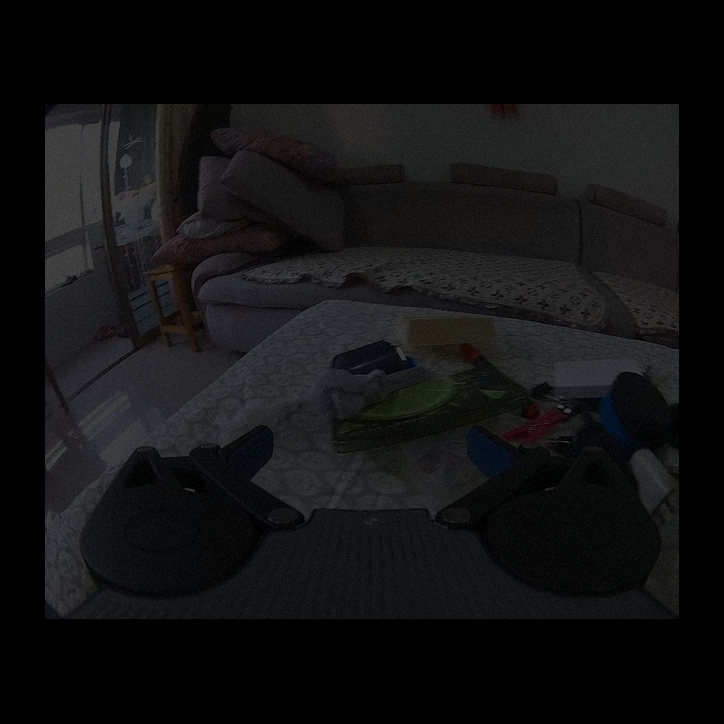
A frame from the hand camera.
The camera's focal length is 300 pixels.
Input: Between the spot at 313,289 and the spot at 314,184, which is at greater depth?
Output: spot at 314,184
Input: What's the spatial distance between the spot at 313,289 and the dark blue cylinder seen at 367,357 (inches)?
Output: 21.5
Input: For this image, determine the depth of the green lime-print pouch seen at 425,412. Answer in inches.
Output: 6.8
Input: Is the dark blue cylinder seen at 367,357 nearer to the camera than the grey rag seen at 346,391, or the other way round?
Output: grey rag
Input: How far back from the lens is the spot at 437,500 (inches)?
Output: 5.5
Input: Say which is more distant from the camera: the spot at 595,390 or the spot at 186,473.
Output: spot at 595,390
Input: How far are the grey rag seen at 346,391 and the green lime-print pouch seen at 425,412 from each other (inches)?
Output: 1.9
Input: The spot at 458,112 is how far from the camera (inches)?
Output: 34.5
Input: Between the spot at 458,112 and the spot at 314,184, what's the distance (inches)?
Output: 27.1
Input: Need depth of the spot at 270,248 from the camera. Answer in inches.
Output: 35.2
